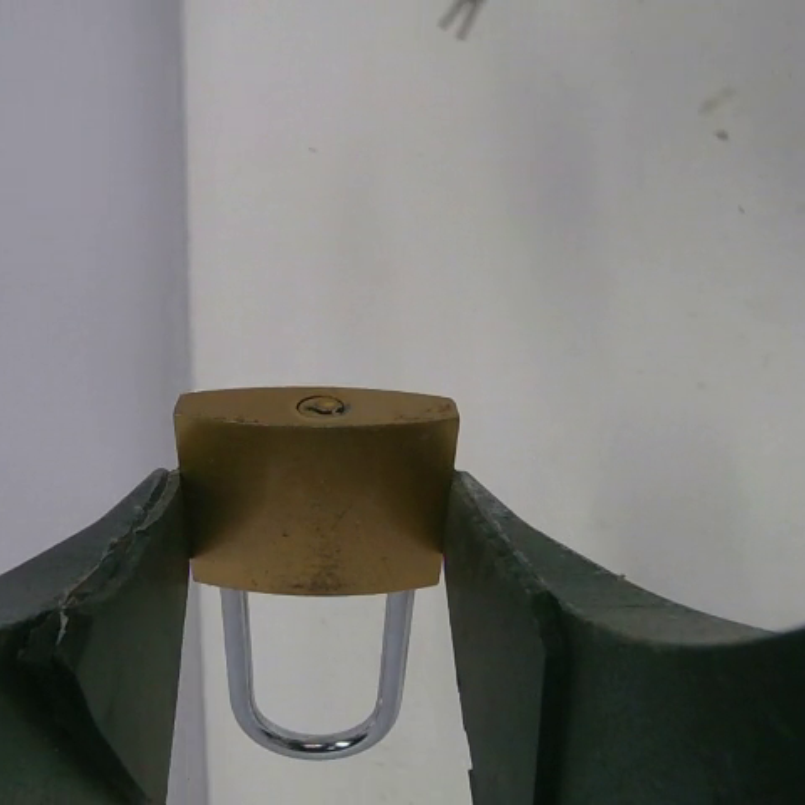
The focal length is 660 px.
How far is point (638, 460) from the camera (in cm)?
31.1
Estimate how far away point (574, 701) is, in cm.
6.7
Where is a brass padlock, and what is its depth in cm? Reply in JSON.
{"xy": [316, 487], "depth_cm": 12.1}
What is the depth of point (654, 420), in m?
0.306
